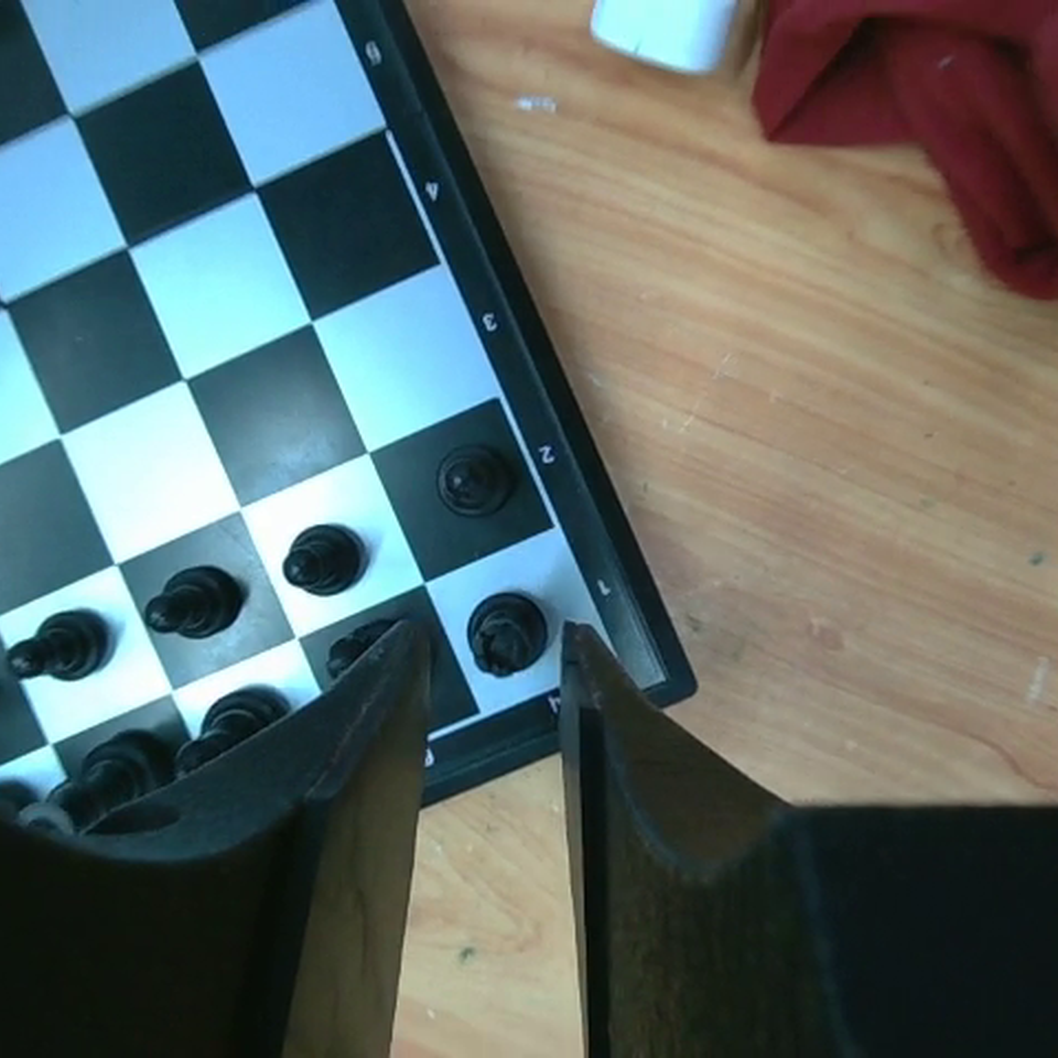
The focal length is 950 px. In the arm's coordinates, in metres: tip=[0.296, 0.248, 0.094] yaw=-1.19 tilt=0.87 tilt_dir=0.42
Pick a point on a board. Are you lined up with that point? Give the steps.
Board: at (69, 307)
Where the gripper would land if lowered vertically: (516, 615)
Gap right in the image ≈ -0.100 m
Gap up in the image ≈ 0.068 m
Image right, in the arm's axes = (cos(yaw), sin(yaw)) = (cos(-1.19), sin(-1.19)) = (0.372, -0.928)
Image up, in the arm's axes = (-sin(yaw), cos(yaw)) = (0.928, 0.372)
Move = gap right * image right + gap up * image up = -0.100 * (0.372, -0.928) + 0.068 * (0.928, 0.372) = (0.026, 0.118) m
New position = tip + move = (0.296, 0.248) + (0.026, 0.118) = (0.322, 0.366) m
Length of the move = sqrt(0.026^2 + 0.118^2) = 0.121 m
Lined up (within 0.02 m)? 0.121 >= 0.02, so no
